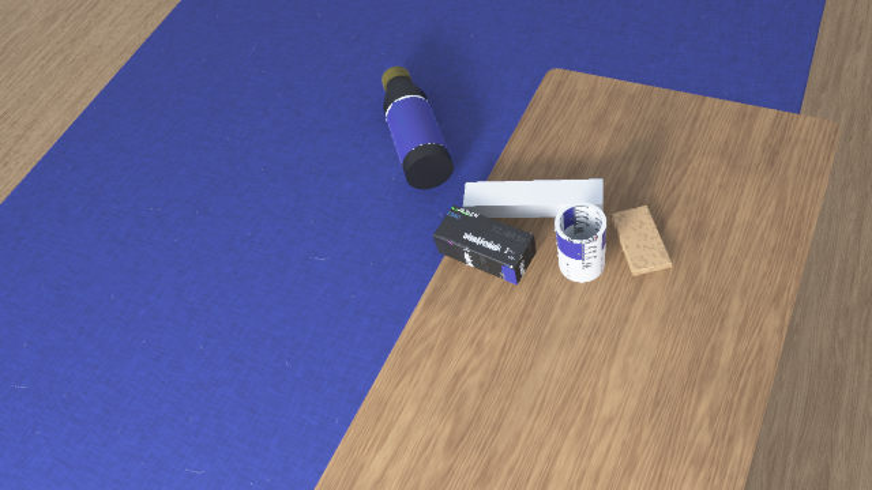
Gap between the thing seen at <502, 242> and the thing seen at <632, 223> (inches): 3 inches
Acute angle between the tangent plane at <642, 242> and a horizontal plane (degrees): 0 deg
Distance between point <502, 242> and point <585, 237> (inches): 3 inches
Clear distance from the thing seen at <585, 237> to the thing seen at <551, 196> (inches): 1 inch
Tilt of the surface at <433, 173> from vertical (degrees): 0 deg
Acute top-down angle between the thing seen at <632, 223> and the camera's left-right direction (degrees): 81 deg
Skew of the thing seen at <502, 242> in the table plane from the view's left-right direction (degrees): 31 deg
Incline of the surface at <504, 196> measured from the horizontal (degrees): 0 deg
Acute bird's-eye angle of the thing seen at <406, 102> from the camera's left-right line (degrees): 74 deg
